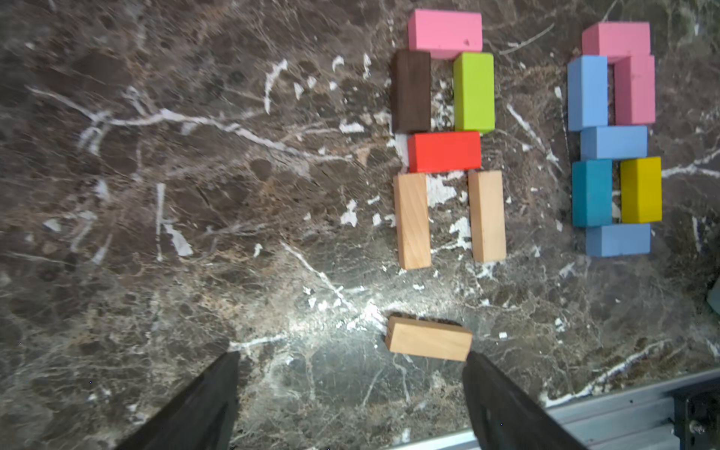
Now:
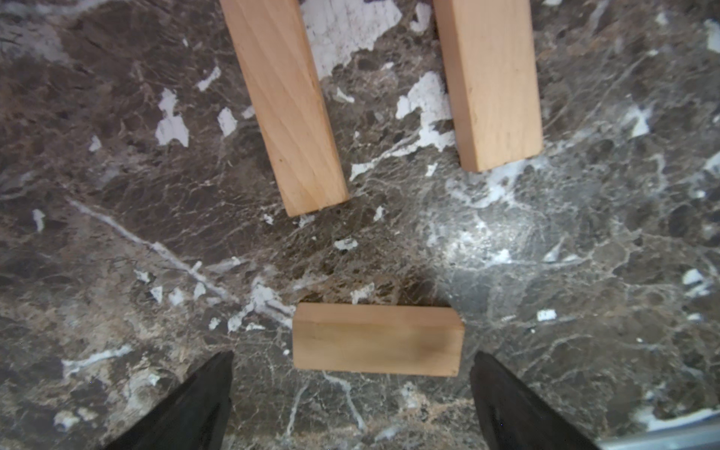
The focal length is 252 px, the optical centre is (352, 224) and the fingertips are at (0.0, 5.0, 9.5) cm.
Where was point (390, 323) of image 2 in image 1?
[441, 330]
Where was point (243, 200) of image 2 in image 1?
[374, 257]
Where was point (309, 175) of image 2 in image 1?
[418, 252]
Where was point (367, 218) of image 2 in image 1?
[430, 275]
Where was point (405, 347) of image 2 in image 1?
[446, 343]
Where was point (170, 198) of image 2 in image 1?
[337, 250]
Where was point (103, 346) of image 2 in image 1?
[263, 333]
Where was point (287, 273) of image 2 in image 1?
[387, 299]
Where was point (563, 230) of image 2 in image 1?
[510, 293]
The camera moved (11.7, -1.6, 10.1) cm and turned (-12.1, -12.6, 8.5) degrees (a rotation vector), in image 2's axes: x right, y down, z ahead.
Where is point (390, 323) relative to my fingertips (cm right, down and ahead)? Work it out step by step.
Same point in image 1: (441, 330)
Lens distortion: small
Corrected for the turn = (441, 330) rotated by (12.1, 12.6, -8.5) degrees = (514, 261)
Shift in x = 514 − 390 = 124 px
Pixels from centre = 514 − 352 = 162 px
Depth = (focal length × move right − pixels from centre × move ahead) ÷ shift = (252 × 11.7 − 162 × 10.1) ÷ 124 = (2948.4 − 1636.2) ÷ 124 = 1312.2 ÷ 124 = 10.6 cm
Right of the camera ≈ 1.6 cm
Down from the camera ≈ 3.9 cm
From the fingertips = (right, down, depth) − fingertips = (1.6, 3.9, 10.6) − (0.0, 5.0, 9.5) = (1.6, -1.1, 1.1) cm
Between the fingers? maybe
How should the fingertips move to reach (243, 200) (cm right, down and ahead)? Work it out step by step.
Same point in image 1: (374, 257)
Lens distortion: small
Corrected for the turn = (374, 257) rotated by (12.1, 12.6, -8.5) degrees = (433, 196)
Shift in x = 433 − 243 = 190 px
Pixels from centre = 433 − 352 = 81 px
Depth = (focal length × move right − pixels from centre × move ahead) ÷ shift = (252 × 11.7 − 81 × 10.1) ÷ 190 = (2948.4 − 818.1) ÷ 190 = 2130.3 ÷ 190 = 11.2 cm
Right of the camera = (x − centre x) × depth ÷ focal length = (243 − 352) × 11.2 ÷ 252 = -4.8 cm
Down from the camera = (y − centre y) × depth ÷ focal length = (200 − 224) × 11.2 ÷ 252 = -1.1 cm
From the fingertips = (right, down, depth) − fingertips = (-4.8, -1.1, 11.2) − (0.0, 5.0, 9.5) = (-4.8, -6.1, 1.7) cm
Between the fingers? no
